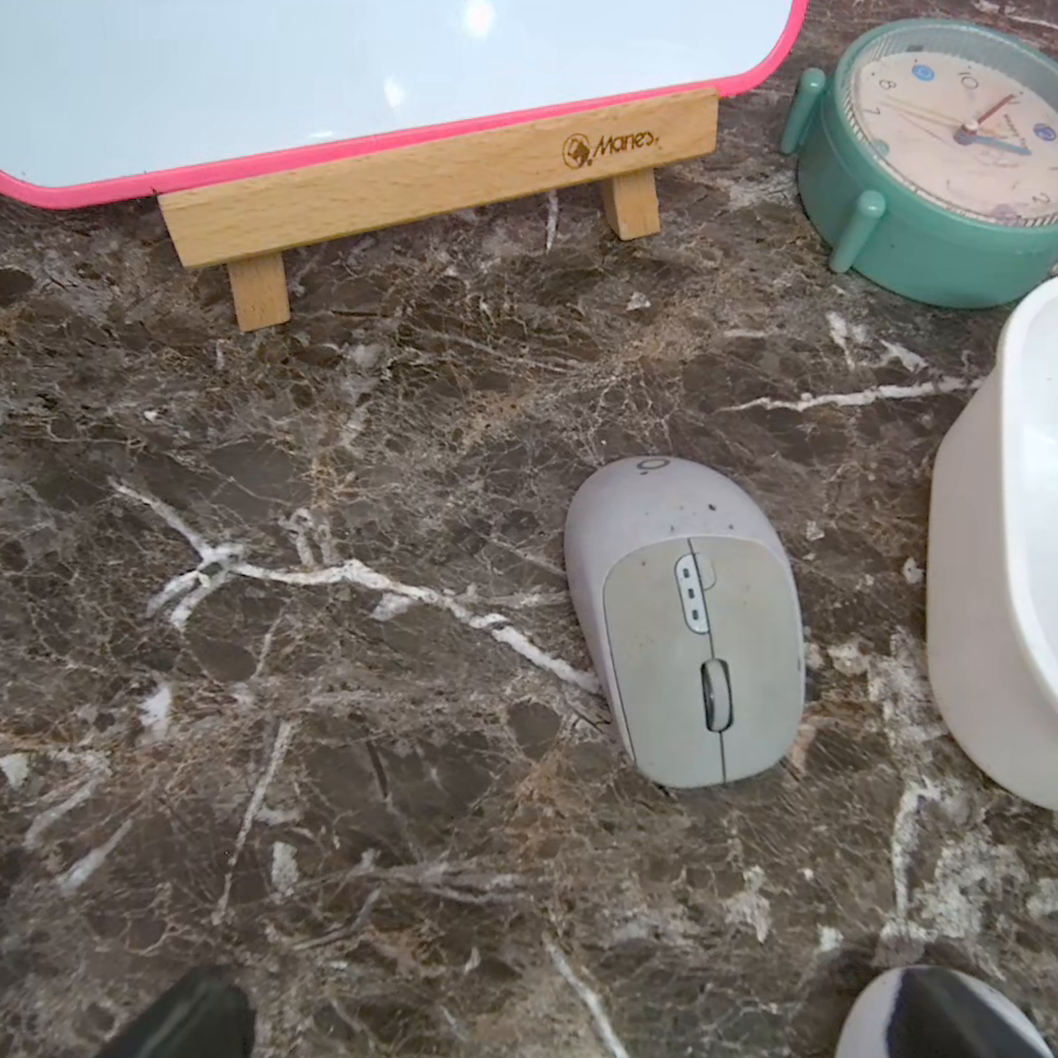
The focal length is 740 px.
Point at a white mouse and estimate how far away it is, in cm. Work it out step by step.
Location: (683, 587)
Edges: (639, 458), (746, 776)
Span in the image = √((746 − 639)² + (776 − 458)²) = 336 px
Real span ≈ 9.8 cm
Distance = focal length × real span ÷ span in the image = 740 × 9.8 ÷ 336 = 21.6 cm
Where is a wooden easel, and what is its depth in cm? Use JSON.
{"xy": [238, 223], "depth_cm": 22.6}
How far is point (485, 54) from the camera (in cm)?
23.6
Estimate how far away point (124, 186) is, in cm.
22.9
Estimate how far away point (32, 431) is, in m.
0.25
